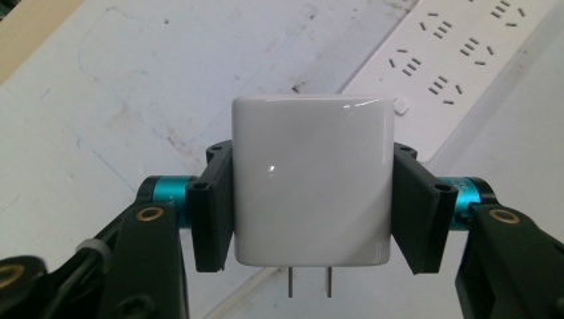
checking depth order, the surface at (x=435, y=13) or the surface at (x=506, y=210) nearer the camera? the surface at (x=506, y=210)
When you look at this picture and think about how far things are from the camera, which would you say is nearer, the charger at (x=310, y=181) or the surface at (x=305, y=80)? the charger at (x=310, y=181)
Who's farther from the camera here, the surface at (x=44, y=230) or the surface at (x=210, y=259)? the surface at (x=44, y=230)
